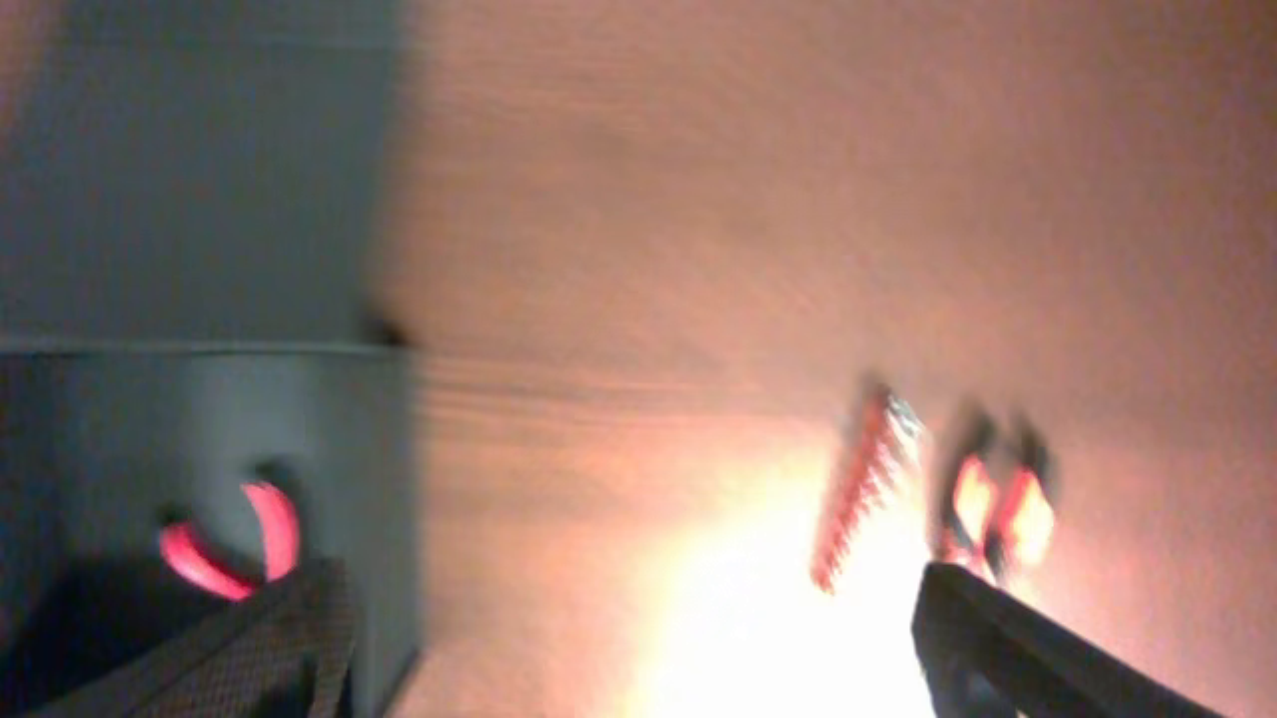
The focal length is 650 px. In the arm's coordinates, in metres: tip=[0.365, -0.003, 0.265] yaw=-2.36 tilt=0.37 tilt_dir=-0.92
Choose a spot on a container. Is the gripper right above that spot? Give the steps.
Container: pixel (200, 302)
Going straight down, the gripper lands at: (611, 389)
Gap right in the image ~ -0.184 m
Gap up in the image ~ 0.046 m
Image right, in the arm's axes = (cos(yaw), sin(yaw)) = (cos(-2.36), sin(-2.36)) = (-0.710, -0.704)
Image up, in the arm's axes = (-sin(yaw), cos(yaw)) = (0.704, -0.710)
Move = gap right * image right + gap up * image up = -0.184 * (-0.710, -0.704) + 0.046 * (0.704, -0.710) = (0.163, 0.097) m
Goal = tip + move = (0.365, -0.003) + (0.163, 0.097) = (0.528, 0.094) m
Distance to move = sqrt(0.163**2 + 0.097**2) = 0.190 m
Lined up (within 0.02 m)? 0.190 >= 0.02, so no
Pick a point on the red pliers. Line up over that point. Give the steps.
Red pliers: pixel (278, 531)
Going straight down, the gripper lands at: (611, 389)
Gap right in the image ~ -0.188 m
Gap up in the image ~ -0.082 m
Image right, in the arm's axes = (cos(yaw), sin(yaw)) = (cos(-2.36), sin(-2.36)) = (-0.710, -0.704)
Image up, in the arm's axes = (-sin(yaw), cos(yaw)) = (0.704, -0.710)
Move = gap right * image right + gap up * image up = -0.188 * (-0.710, -0.704) + (-0.082) * (0.704, -0.710) = (0.076, 0.191) m
Goal = tip + move = (0.365, -0.003) + (0.076, 0.191) = (0.441, 0.188) m
Distance to move = sqrt(0.076**2 + 0.191**2) = 0.206 m
Lined up before moving (within 0.02 m)? 0.206 >= 0.02, so no
